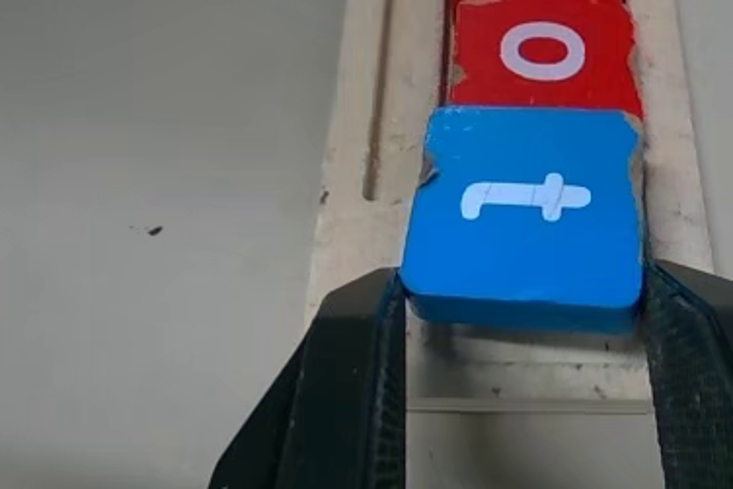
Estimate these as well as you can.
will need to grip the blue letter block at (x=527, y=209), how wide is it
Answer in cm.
The blue letter block at (x=527, y=209) measures 2.8 centimetres across.

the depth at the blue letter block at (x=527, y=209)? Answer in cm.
The camera is separated from the blue letter block at (x=527, y=209) by 9.6 centimetres.

